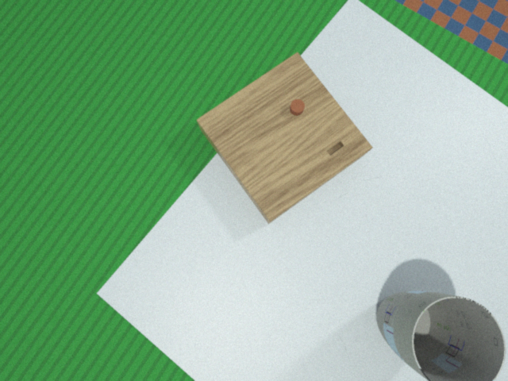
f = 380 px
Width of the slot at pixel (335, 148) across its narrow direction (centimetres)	0.6
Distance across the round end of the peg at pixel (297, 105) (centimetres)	1.5
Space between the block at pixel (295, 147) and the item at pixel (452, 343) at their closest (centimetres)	12.8
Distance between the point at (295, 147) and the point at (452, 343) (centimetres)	23.5
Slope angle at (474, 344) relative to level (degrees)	88
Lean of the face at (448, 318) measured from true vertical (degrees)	6
